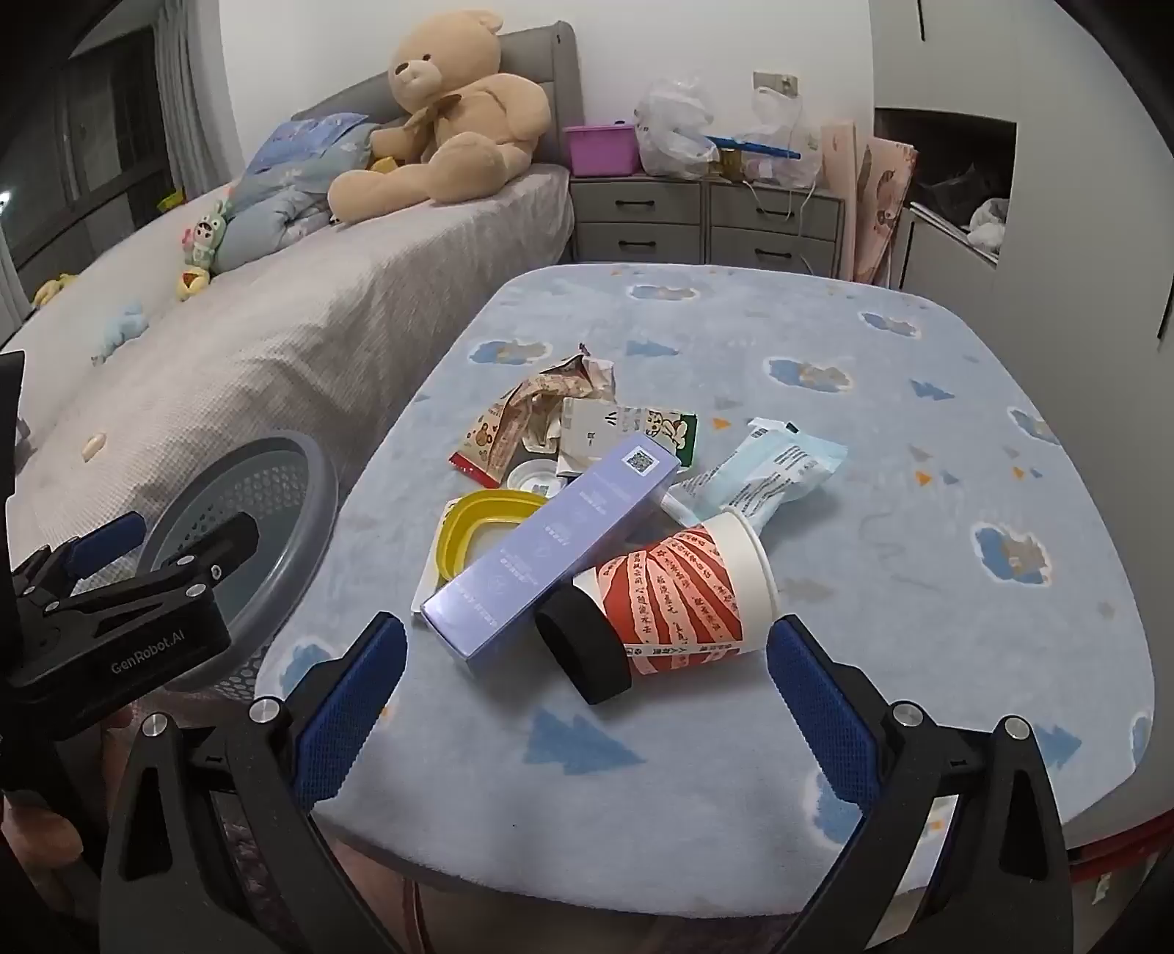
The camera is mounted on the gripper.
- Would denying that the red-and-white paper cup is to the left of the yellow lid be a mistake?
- No
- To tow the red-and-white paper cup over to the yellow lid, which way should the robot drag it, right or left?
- Left
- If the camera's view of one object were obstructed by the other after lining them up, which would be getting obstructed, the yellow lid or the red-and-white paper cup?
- The yellow lid
